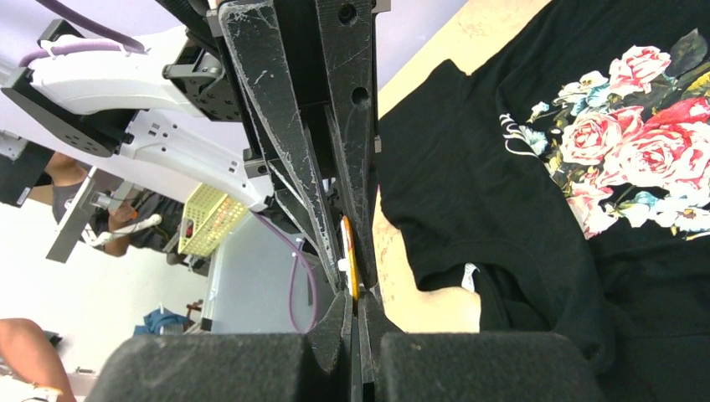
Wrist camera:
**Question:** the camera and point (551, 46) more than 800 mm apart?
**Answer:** no

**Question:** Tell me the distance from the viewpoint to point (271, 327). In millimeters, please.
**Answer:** 665 mm

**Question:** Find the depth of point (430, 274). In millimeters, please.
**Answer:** 428 mm

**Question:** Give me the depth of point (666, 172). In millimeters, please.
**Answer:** 303 mm

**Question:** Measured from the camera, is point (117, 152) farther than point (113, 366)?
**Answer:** yes

